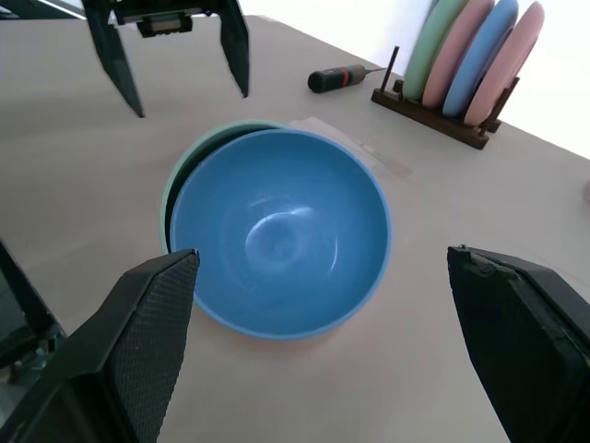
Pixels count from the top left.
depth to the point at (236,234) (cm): 25.7
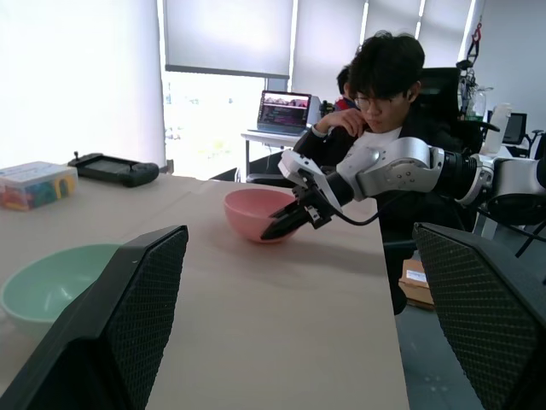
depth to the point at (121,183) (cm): 74.6
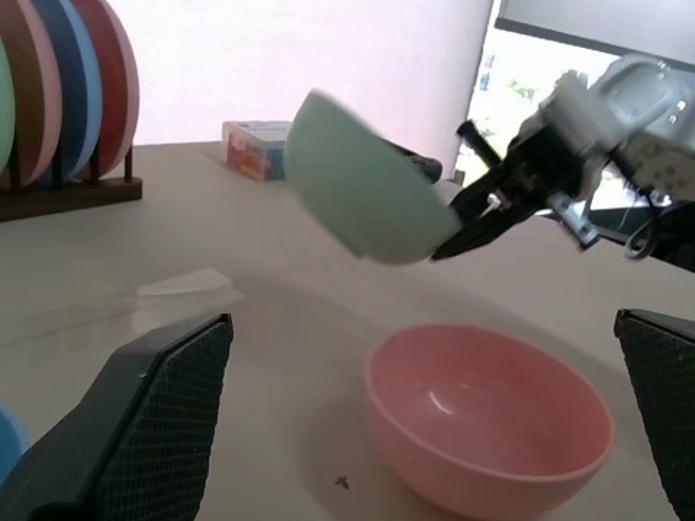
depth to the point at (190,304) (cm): 43.6
